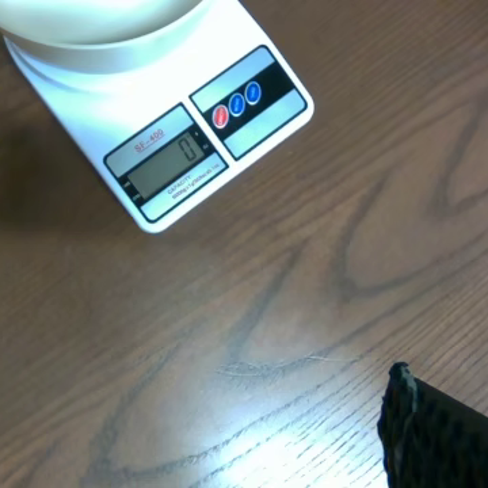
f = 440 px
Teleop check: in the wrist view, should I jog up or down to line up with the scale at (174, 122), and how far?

0.6 in up

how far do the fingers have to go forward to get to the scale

~9.2 in

